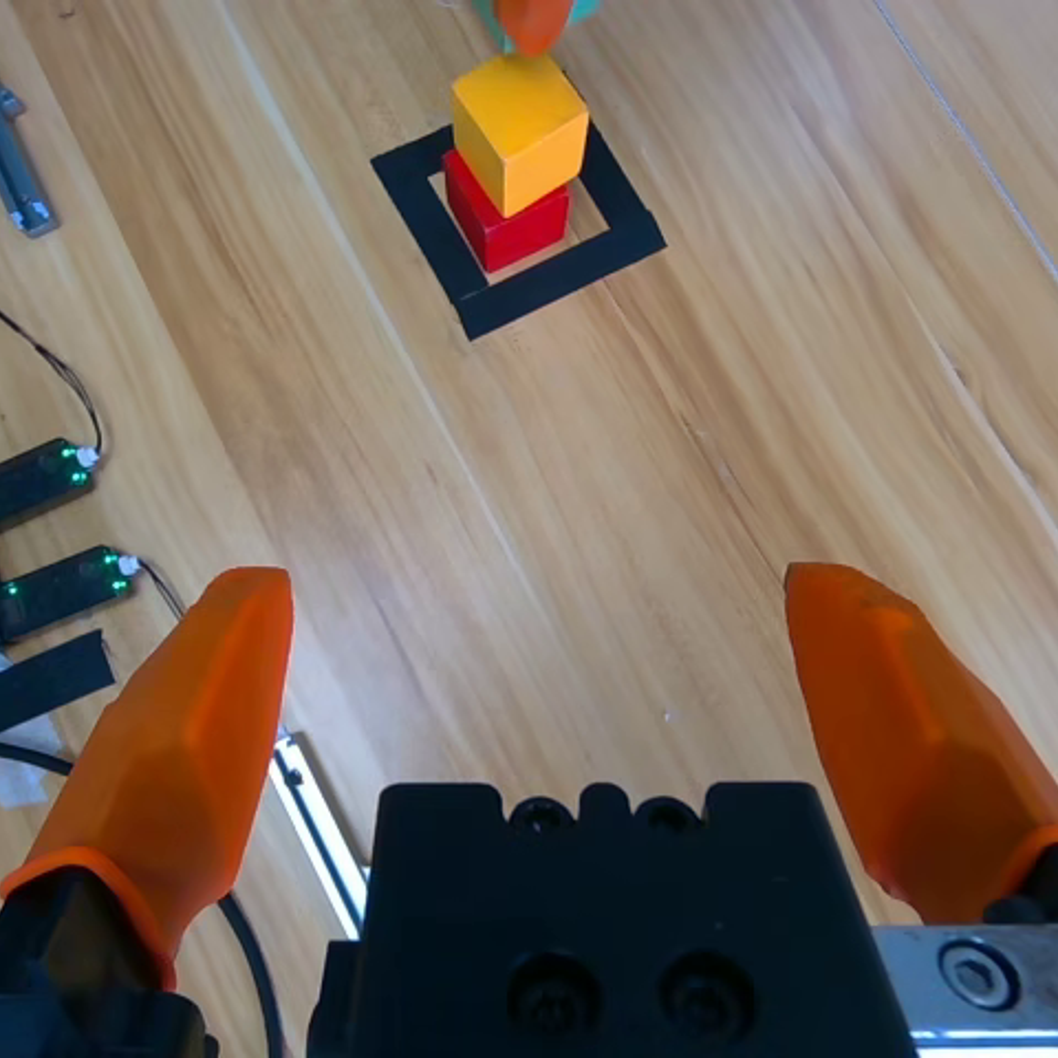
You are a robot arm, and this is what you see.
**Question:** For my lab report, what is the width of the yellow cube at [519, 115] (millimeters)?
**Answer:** 48 mm.

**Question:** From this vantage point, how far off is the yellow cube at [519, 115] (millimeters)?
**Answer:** 319 mm.

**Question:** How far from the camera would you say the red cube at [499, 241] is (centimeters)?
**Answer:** 37.3 cm.

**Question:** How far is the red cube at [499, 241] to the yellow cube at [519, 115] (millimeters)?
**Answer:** 61 mm.

